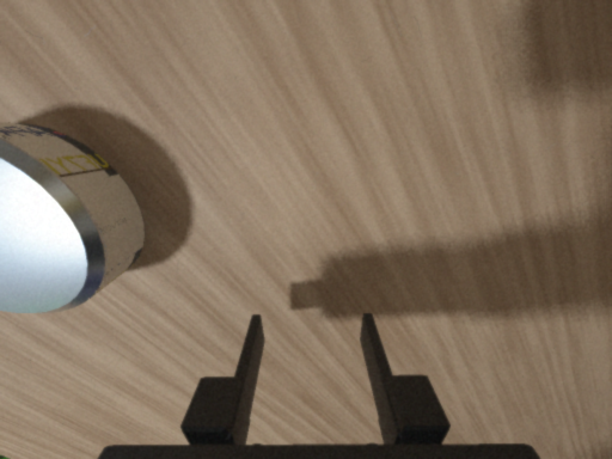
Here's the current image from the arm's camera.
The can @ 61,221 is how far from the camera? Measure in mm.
About 84 mm.

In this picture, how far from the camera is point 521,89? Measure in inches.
Around 4.0 in.

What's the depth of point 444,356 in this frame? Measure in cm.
Somewhere near 17.1 cm.

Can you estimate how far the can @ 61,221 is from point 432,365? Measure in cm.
It comes to 24.3 cm.

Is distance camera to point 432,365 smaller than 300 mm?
Yep.

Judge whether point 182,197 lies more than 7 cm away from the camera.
Yep.

